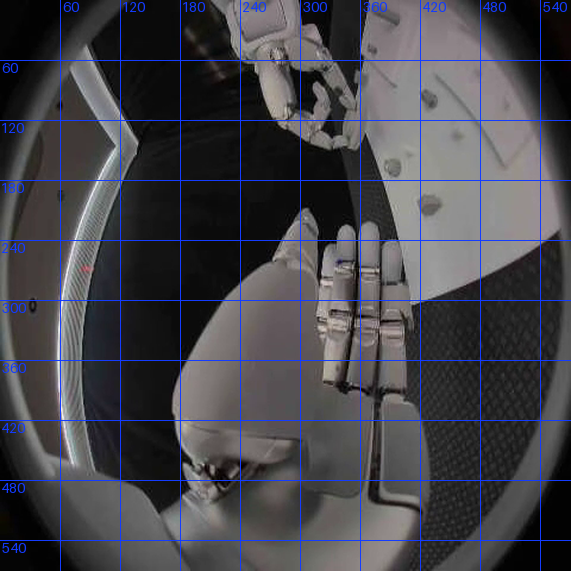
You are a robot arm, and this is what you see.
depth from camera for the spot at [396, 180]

It's roughly 0.18 meters from the lens.

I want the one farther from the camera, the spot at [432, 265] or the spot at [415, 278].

The spot at [415, 278] is the more distant one.

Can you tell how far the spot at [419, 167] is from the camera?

Around 0.13 meters.

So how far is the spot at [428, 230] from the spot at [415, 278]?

It's about 0.05 meters.

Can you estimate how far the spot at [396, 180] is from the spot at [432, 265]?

I get 0.11 meters.

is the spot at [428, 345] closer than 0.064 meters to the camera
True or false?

False.

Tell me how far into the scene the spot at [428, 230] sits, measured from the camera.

Maybe 0.13 meters.

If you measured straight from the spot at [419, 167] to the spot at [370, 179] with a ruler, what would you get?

About 0.14 meters.

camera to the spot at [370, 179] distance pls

The camera is 0.26 meters from the spot at [370, 179].

